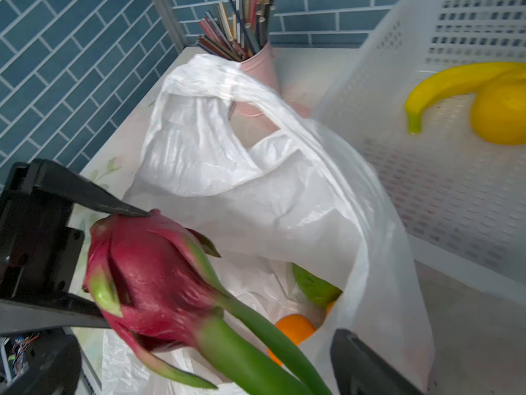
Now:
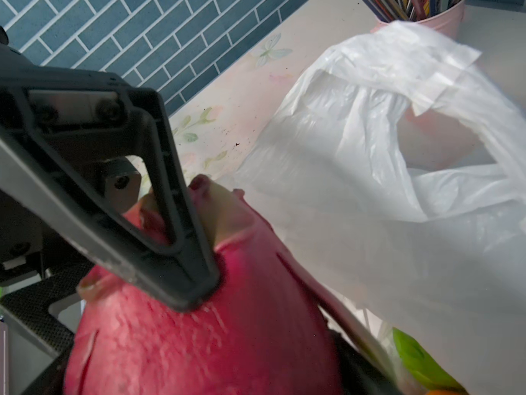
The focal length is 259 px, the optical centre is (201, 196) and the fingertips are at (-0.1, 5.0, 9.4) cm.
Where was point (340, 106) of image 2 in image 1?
[189, 115]
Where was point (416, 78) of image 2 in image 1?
[216, 84]
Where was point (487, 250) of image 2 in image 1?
[307, 183]
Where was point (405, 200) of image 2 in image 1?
[248, 165]
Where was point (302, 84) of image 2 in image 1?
[159, 105]
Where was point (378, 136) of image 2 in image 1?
[219, 128]
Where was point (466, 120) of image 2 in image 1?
[249, 101]
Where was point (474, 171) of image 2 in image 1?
[276, 135]
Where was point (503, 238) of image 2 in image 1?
[309, 170]
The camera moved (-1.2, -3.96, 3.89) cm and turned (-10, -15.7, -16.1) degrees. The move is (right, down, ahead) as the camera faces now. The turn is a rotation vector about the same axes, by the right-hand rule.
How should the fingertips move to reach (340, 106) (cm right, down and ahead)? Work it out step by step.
Match in image 1: (189, 115)
Lens distortion: small
With the camera's turn undone = (189, 115) rotated by (10, 15.7, 16.1) degrees = (295, 68)
Disparity in x = 295 - 340 = -45 px
Pixels from centre = 295 - 201 = 94 px
Depth = (focal length · move right - pixels from centre · move ahead) / disparity = (259 · (-1.2) - 94 · 3.89) / (-45) = (-310.8 - 365.66) / (-45) = -676.46 / (-45) = 15.0 cm
Right of the camera ≈ 8.0 cm
Down from the camera ≈ -4.9 cm
Offset = (right, down, depth) - fingertips = (8.0, -4.9, 15.0) - (-0.1, 5.0, 9.4) = (8.1, -9.9, 5.6) cm
Between the fingers? no
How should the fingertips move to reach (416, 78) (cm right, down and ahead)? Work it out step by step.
Match in image 1: (216, 84)
Lens distortion: small
With the camera's turn undone = (216, 84) rotated by (10, 15.7, 16.1) degrees = (339, 36)
Disparity in x = 339 - 416 = -77 px
Pixels from centre = 339 - 201 = 138 px
Depth = (focal length · move right - pixels from centre · move ahead) / disparity = (259 · (-1.2) - 138 · 3.89) / (-77) = (-310.8 - 536.82) / (-77) = -847.62 / (-77) = 11.0 cm
Right of the camera ≈ 9.1 cm
Down from the camera ≈ -4.8 cm
Offset = (right, down, depth) - fingertips = (9.1, -4.8, 11.0) - (-0.1, 5.0, 9.4) = (9.2, -9.8, 1.6) cm
Between the fingers? no
